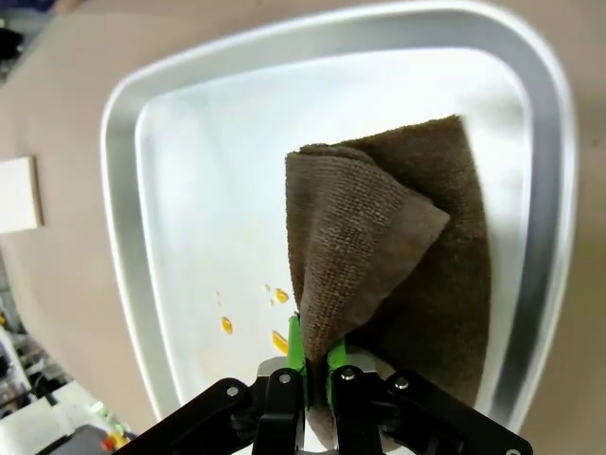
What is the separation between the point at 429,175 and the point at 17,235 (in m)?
0.728

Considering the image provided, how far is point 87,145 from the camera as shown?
0.297 m

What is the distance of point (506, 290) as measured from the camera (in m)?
0.144

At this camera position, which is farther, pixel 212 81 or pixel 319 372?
pixel 212 81

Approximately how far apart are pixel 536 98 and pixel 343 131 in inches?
3.75

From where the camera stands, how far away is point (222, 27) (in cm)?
19.0

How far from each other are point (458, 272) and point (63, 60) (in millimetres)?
443

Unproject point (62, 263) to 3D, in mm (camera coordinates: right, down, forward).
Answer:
(-334, 41, 398)

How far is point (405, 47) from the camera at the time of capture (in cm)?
14.0

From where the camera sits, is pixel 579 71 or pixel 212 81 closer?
pixel 579 71

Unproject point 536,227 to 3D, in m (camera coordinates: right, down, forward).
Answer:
(0.104, -0.003, 0.130)

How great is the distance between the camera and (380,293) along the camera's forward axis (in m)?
0.122

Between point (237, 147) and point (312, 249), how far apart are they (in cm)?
11.0

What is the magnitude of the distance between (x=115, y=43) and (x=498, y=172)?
1.030 feet

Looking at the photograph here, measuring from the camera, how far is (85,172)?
307 millimetres

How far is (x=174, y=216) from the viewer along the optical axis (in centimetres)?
24.4

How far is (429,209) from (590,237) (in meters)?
0.087

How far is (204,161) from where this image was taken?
0.218 m

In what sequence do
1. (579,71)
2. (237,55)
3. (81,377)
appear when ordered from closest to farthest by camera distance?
(579,71)
(237,55)
(81,377)

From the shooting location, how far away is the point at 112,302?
0.336 metres

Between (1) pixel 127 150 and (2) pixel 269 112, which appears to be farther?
(1) pixel 127 150

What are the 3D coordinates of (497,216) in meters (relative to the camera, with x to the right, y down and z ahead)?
(0.088, -0.008, 0.140)

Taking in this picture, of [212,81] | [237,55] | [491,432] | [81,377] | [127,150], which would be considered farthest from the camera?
[81,377]
